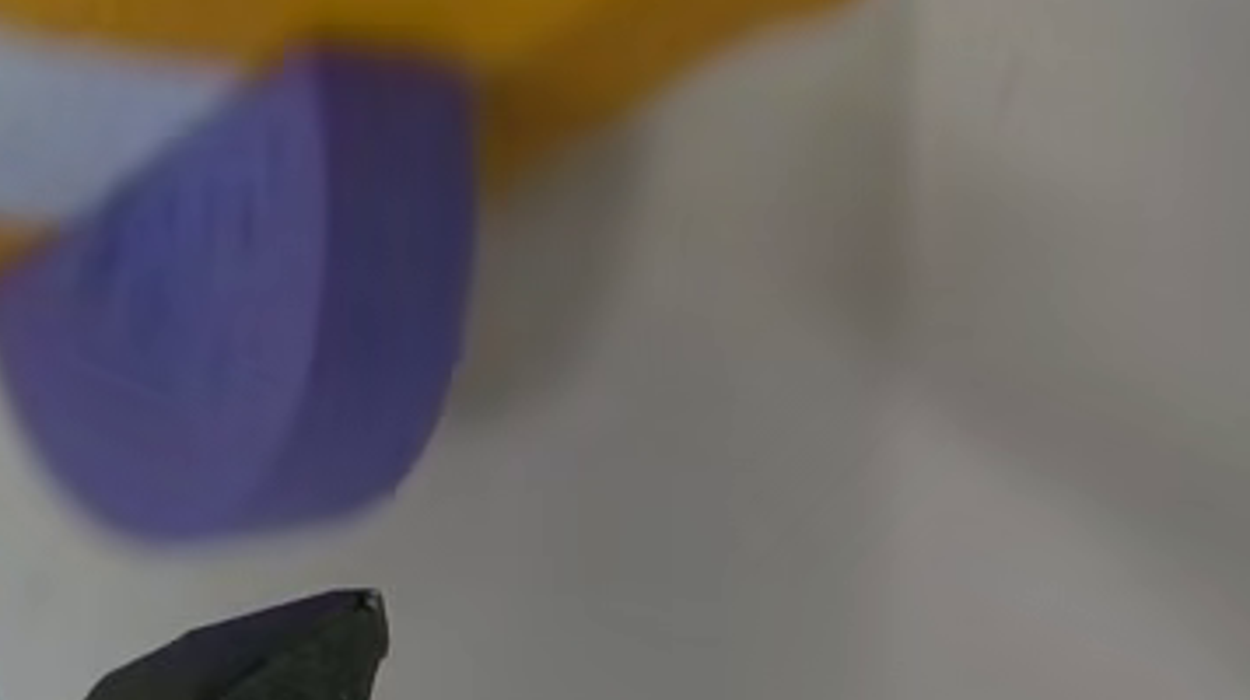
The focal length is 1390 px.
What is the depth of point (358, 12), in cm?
15.6
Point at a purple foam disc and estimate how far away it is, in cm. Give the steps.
Location: (229, 351)
Endpoints: (166, 157), (407, 471)
Span in the image = √((407 − 166)² + (471 − 157)²) = 396 px
Actual span ≈ 5.2 cm
Distance = focal length × actual span / span in the image = 1390 × 5.2 / 396 = 18.3 cm
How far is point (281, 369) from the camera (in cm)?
17.3
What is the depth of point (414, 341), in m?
0.177
